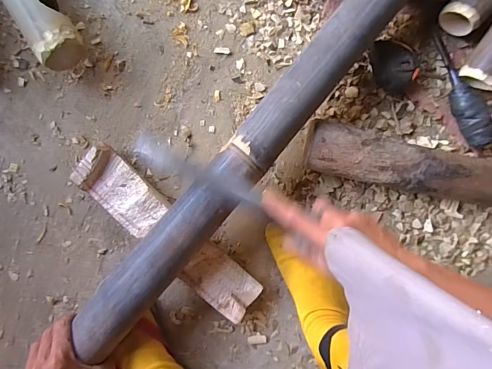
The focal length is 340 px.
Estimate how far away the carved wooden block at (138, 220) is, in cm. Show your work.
Endpoints: (83, 157), (249, 307)
True span ≈ 32.6 cm
Span in pixels = √((249 - 83)² + (307 - 157)²) = 224 px
Distance = focal length × true span / span in pixels = 340 × 32.6 / 224 = 49.5 cm
